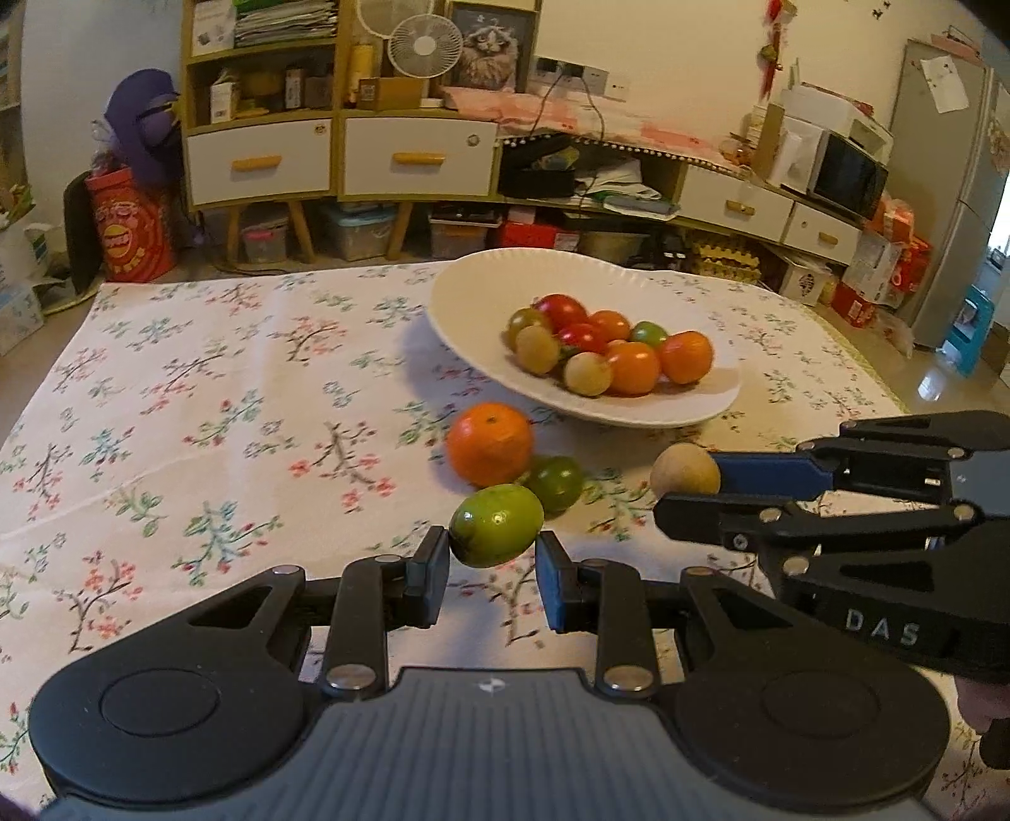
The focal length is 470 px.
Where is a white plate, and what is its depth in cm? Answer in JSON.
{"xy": [467, 297], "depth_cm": 30.8}
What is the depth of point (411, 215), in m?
1.125
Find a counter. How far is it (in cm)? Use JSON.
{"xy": [189, 404], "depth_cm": 24.6}
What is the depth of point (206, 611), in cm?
7.4
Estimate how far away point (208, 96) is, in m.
0.759
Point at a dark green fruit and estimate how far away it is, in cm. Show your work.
Location: (555, 481)
Edge pixels: (537, 455), (572, 504)
Span in the image = √((572 - 537)² + (504 - 455)²) = 60 px
True span ≈ 2.9 cm
Depth = focal length × true span / span in the image = 470 × 2.9 / 60 = 22.7 cm
